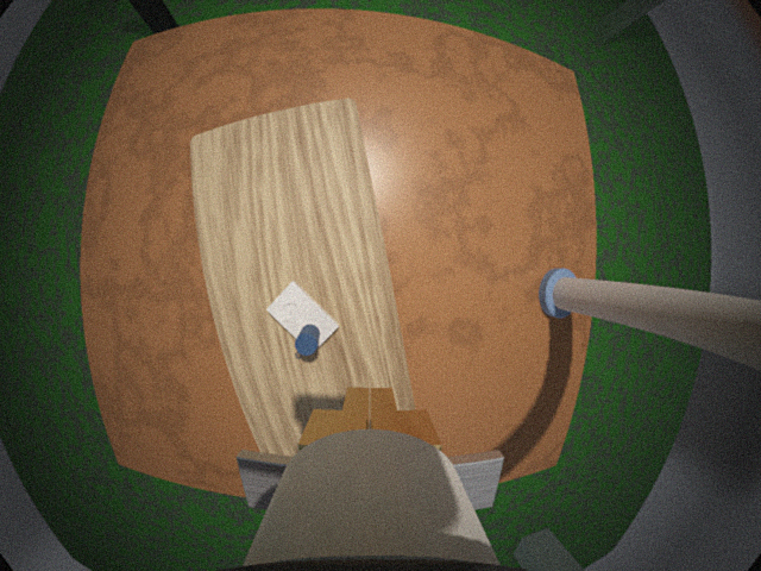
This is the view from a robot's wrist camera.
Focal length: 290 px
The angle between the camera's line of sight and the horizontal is 81°.
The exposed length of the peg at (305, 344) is 6 centimeters.
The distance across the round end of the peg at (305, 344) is 3 centimeters.
